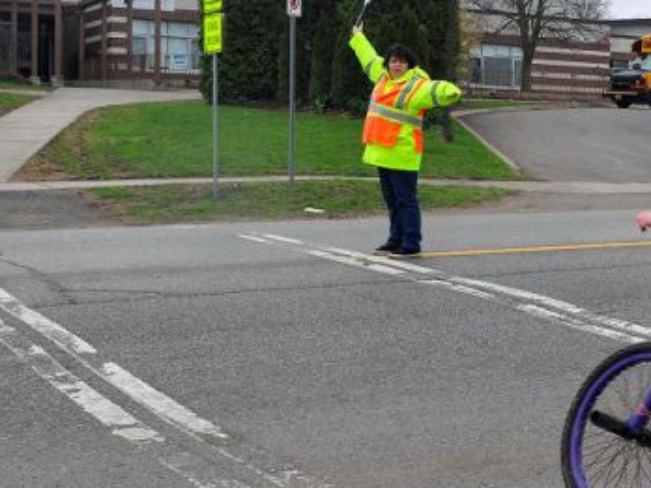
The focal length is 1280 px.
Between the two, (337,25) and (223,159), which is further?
(337,25)

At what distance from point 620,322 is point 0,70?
1946 inches

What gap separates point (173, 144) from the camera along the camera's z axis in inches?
889

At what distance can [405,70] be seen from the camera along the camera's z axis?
11.8m

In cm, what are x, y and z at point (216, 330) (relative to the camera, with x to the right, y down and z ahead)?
(-69, 55, 827)

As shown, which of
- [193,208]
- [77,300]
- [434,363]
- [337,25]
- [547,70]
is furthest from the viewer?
[547,70]

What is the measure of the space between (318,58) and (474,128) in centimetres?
401

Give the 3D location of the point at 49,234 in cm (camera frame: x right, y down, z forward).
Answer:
(-279, -9, 1336)

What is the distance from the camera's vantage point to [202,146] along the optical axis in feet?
72.9

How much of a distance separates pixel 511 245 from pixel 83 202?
262 inches

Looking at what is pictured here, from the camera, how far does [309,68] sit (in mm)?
30764

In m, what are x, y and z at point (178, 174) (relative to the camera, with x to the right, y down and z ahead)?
(-2.19, -1.04, 19.54)

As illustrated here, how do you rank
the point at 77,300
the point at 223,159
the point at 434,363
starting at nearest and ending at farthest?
the point at 434,363, the point at 77,300, the point at 223,159

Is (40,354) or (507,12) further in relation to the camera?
(507,12)

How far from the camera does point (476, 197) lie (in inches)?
732

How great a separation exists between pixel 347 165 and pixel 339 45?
8.40m

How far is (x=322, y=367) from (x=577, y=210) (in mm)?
10605

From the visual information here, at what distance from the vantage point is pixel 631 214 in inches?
646

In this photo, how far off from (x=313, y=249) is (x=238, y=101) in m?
20.4

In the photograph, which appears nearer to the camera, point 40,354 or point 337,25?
point 40,354

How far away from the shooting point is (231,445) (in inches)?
228

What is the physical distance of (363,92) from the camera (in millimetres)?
28605

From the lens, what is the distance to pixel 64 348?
25.2 feet
